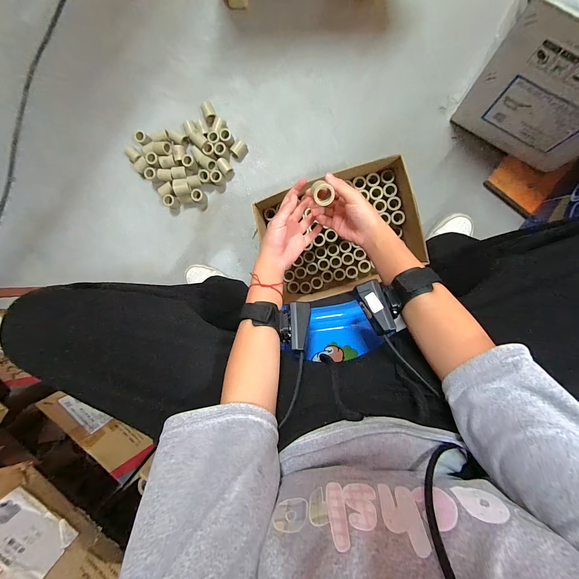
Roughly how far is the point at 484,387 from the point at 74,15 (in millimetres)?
1109

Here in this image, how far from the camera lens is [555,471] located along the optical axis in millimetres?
182

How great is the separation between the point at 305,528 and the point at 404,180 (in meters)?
0.542

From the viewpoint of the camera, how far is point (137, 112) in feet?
2.163

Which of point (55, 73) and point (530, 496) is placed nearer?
point (530, 496)

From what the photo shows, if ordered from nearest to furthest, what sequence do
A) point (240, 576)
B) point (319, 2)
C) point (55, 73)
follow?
point (240, 576) → point (319, 2) → point (55, 73)

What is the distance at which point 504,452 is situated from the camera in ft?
0.691

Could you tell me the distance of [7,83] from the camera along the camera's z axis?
759 millimetres

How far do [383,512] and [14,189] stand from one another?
39.53 inches

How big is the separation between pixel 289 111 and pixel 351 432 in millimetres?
668

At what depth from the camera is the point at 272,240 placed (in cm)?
38.7

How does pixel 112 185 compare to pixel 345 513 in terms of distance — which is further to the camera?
pixel 112 185

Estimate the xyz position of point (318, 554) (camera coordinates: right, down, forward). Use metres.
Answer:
(0.017, 0.158, 0.158)

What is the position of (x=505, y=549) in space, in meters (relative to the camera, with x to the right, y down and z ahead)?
(0.127, 0.152, 0.155)

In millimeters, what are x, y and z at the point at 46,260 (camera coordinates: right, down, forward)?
(-631, -76, 687)

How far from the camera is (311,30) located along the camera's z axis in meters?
0.591

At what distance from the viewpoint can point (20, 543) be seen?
27.6 cm

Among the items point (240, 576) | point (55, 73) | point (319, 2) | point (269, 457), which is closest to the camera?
point (240, 576)

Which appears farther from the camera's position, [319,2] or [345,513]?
[319,2]

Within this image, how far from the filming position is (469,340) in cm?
26.9

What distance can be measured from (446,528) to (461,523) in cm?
1.1

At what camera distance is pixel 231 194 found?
2.157 ft

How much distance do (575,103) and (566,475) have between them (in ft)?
1.839
